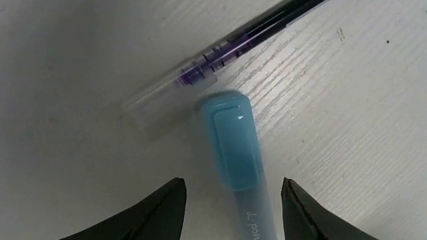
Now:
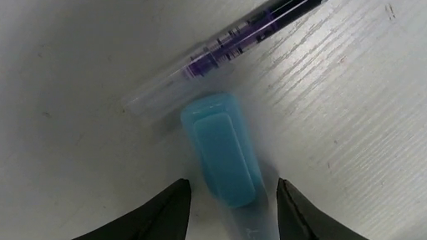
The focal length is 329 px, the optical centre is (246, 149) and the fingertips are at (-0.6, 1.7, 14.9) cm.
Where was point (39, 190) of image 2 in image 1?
[37, 191]
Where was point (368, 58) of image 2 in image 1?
[325, 70]
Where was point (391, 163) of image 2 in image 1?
[350, 158]
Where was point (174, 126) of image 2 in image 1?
[163, 132]
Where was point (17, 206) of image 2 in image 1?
[13, 208]
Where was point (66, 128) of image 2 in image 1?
[68, 132]
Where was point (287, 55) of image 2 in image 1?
[260, 68]
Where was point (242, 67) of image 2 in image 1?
[223, 78]
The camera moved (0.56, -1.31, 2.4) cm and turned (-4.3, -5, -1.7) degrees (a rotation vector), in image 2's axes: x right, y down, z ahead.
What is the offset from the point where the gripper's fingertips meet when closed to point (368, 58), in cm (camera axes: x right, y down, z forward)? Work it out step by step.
Match in image 1: (325, 70)
Lens distortion: small
Corrected for the turn = (325, 70) rotated by (4.3, 5, 1.7) degrees = (361, 44)
Disparity in y = 44 − 58 = -14 px
Pixels from centre = 44 − 149 = -105 px
Depth = (focal length × move down − pixels from centre × move ahead) ÷ disparity = (329 × (-1.31) − (-105) × 2.4) ÷ (-14) = (-430.99 − (-252)) ÷ (-14) = -178.99 ÷ (-14) = 12.8 cm
Right of the camera = (x − centre x) × depth ÷ focal length = (368 − 246) × 12.8 ÷ 329 = 4.7 cm
Down from the camera = (y − centre y) × depth ÷ focal length = (58 − 149) × 12.8 ÷ 329 = -3.5 cm
From the fingertips = (right, down, depth) − fingertips = (4.7, -3.5, 12.8) − (-0.6, 1.7, 14.9) = (5.3, -5.2, -2.1) cm
Between the fingers? no
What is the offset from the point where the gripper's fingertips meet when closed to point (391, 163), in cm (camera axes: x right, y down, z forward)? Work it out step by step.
Match in image 1: (350, 158)
Lens distortion: small
Corrected for the turn = (350, 158) rotated by (4.3, 5, 1.7) degrees = (383, 137)
Disparity in y = 137 − 163 = -26 px
Pixels from centre = 137 − 149 = -12 px
Depth = (focal length × move down − pixels from centre × move ahead) ÷ disparity = (329 × (-1.31) − (-12) × 2.4) ÷ (-26) = (-430.99 − (-28.8)) ÷ (-26) = -402.19 ÷ (-26) = 15.5 cm
Right of the camera = (x − centre x) × depth ÷ focal length = (391 − 246) × 15.5 ÷ 329 = 6.8 cm
Down from the camera = (y − centre y) × depth ÷ focal length = (163 − 149) × 15.5 ÷ 329 = 0.7 cm
From the fingertips = (right, down, depth) − fingertips = (6.8, 0.7, 15.5) − (-0.6, 1.7, 14.9) = (7.4, -1.0, 0.6) cm
Between the fingers? no
